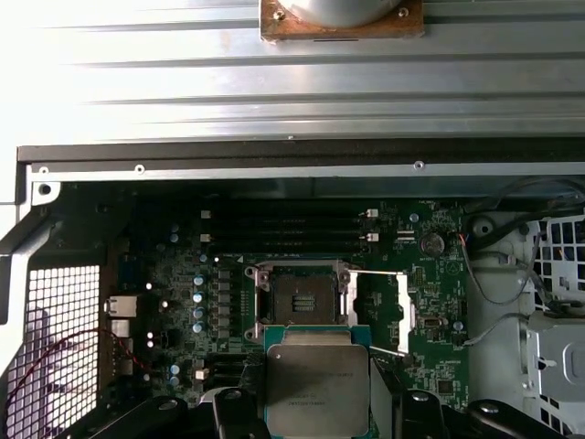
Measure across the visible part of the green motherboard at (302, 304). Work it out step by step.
Physical size ≈ 28.1 cm
Edges: (139, 304), (465, 304)
Apparent size = 465 - 139 = 326 px
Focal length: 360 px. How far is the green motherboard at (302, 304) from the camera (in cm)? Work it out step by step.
Distance from the camera = focal length · physical size / apparent size = 360 · 28.1 / 326 = 31.0 cm
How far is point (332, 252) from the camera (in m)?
0.320
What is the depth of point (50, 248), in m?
0.212
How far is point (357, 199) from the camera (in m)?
0.322
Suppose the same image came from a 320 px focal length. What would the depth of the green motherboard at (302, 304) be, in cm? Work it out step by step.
Distance from the camera = focal length · physical size / apparent size = 320 · 28.1 / 326 = 27.6 cm
